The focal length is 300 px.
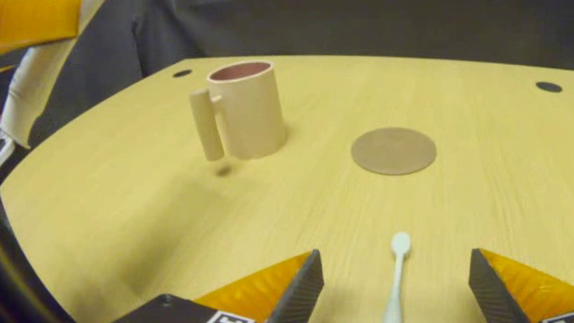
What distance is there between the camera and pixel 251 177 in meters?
0.33

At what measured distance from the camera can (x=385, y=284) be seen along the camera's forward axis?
0.18 m

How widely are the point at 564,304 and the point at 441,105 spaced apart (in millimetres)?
381

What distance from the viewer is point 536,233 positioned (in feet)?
0.55

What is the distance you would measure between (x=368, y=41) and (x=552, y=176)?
1.713ft

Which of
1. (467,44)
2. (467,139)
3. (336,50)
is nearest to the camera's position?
(467,139)

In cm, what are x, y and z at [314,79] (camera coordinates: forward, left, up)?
(56.4, -4.8, 18.2)

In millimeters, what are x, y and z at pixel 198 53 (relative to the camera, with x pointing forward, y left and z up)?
(892, 317, 373)

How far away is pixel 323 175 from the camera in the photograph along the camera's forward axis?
303mm

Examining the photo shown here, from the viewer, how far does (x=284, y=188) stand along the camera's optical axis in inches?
11.77

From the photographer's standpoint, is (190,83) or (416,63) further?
(190,83)

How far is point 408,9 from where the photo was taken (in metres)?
0.51

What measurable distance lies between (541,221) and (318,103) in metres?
0.37

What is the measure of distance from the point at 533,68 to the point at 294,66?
55.5 cm

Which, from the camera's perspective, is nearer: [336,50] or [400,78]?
[400,78]

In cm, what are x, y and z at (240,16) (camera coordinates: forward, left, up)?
(72.0, 16.0, 42.7)

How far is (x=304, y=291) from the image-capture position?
0.412ft

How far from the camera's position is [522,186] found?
0.699ft

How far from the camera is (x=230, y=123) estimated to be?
0.33 m

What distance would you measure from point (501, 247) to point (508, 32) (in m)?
0.54

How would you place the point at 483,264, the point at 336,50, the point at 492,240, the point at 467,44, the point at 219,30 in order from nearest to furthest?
the point at 483,264 < the point at 492,240 < the point at 467,44 < the point at 336,50 < the point at 219,30

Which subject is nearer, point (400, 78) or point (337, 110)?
point (337, 110)

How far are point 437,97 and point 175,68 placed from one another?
30.84 inches
